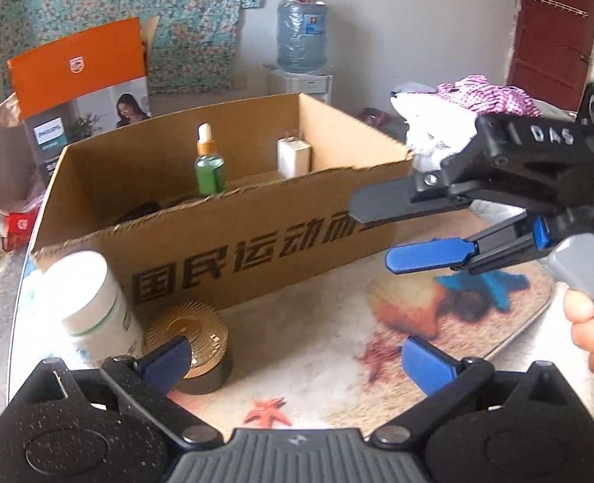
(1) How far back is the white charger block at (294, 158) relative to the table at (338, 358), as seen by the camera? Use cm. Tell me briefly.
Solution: By about 18.2 cm.
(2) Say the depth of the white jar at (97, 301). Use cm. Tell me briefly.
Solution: Roughly 15.0 cm from the viewpoint.
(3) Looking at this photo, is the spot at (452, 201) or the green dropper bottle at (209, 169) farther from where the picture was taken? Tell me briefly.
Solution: That's the green dropper bottle at (209, 169).
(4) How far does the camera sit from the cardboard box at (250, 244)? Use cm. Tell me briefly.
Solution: 24.4 cm from the camera.
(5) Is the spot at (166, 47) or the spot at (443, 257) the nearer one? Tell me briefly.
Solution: The spot at (443, 257), I think.
